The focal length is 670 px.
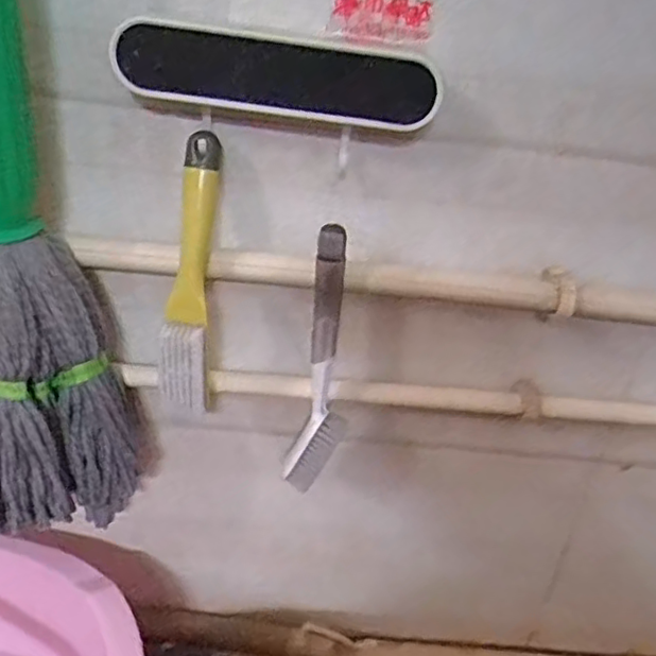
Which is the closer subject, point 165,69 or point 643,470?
point 165,69

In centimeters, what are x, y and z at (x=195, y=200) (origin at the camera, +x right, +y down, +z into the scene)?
(-10.1, -9.8, 51.0)

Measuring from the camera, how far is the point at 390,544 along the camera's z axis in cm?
75.8

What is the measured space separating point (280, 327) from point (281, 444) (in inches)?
5.15

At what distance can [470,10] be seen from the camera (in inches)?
18.18

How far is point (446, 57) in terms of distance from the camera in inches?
19.06

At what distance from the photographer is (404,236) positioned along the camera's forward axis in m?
0.563

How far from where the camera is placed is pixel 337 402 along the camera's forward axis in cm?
62.2

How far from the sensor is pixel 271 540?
0.752 metres

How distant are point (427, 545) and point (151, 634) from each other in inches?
13.43

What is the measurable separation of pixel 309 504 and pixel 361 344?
0.212 metres

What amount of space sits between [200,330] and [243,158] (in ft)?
0.469

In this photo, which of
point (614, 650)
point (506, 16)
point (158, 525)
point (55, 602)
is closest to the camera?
point (506, 16)

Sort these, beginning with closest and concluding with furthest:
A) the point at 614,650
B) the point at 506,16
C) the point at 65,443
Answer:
1. the point at 506,16
2. the point at 65,443
3. the point at 614,650

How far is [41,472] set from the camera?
1.715ft

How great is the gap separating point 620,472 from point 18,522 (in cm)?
58.0

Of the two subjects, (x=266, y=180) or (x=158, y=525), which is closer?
(x=266, y=180)

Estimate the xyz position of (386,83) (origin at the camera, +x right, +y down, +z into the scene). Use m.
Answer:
(0.042, -0.174, 0.475)

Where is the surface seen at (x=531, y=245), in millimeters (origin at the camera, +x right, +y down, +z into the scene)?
(172, -70, 565)

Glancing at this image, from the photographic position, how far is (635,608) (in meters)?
0.813

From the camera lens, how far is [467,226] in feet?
1.837

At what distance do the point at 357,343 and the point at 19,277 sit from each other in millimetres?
291
